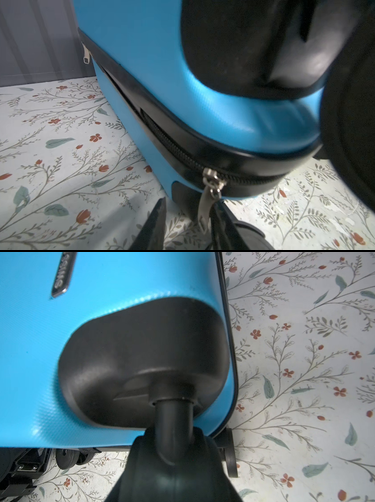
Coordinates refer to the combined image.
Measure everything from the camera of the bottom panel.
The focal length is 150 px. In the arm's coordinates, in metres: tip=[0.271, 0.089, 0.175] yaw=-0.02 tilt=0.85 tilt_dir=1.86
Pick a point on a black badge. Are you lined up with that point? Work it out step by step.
Black badge: at (63, 275)
Going straight down, the gripper lands at: (206, 449)
Error right in the picture ≈ -0.050 m
Error up in the picture ≈ 0.104 m
Picture right, in the arm's axes = (cos(yaw), sin(yaw)) = (cos(-0.02), sin(-0.02)) = (1.000, -0.020)
Picture up, in the arm's axes = (-sin(yaw), cos(yaw)) = (0.020, 1.000)
Move = error right × picture right + error up × picture up = -0.050 × (1.000, -0.020) + 0.104 × (0.020, 1.000) = (-0.048, 0.105) m
Target = tip + move = (0.271, 0.089) + (-0.048, 0.105) = (0.223, 0.194) m
Distance to move = √((-0.048)² + 0.105²) = 0.115 m
Lined up (within 0.02 m)? 0.115 ≥ 0.02, so no
